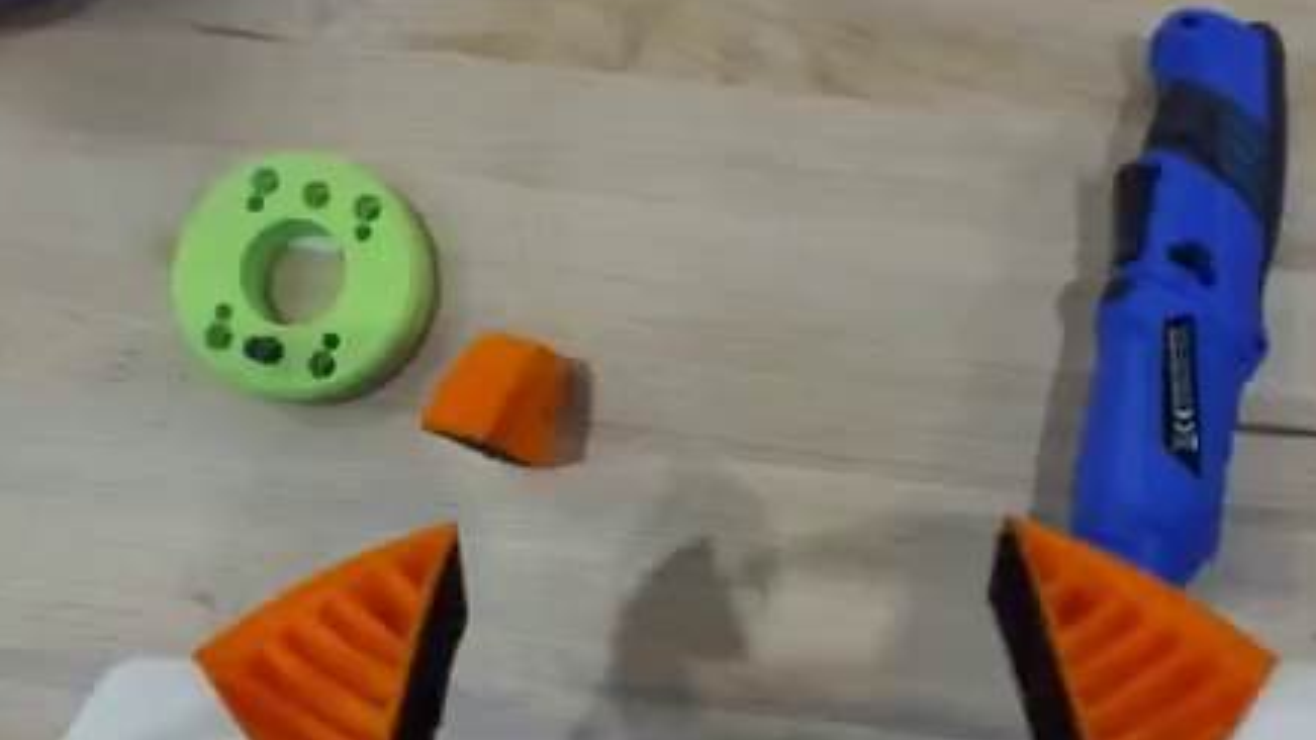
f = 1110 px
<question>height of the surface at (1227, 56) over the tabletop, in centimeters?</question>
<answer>approximately 4 cm</answer>
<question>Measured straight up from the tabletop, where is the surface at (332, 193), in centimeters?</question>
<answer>approximately 2 cm</answer>
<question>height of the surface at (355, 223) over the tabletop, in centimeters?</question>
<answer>approximately 2 cm</answer>
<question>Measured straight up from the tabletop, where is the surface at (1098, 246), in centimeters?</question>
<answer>approximately 0 cm</answer>
